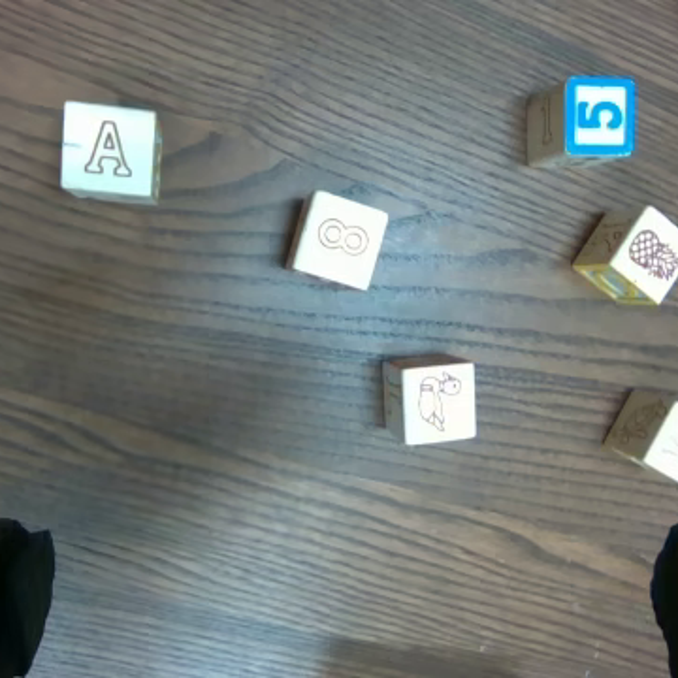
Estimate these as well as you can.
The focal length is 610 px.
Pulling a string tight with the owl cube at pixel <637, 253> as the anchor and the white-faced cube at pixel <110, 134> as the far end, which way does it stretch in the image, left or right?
left
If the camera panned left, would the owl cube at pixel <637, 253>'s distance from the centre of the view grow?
yes
